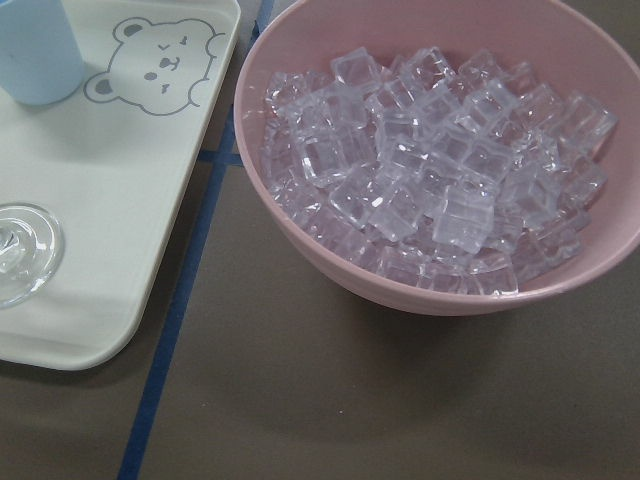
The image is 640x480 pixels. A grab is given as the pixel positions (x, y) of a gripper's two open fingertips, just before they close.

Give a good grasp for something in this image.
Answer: [[414, 202], [514, 223]]

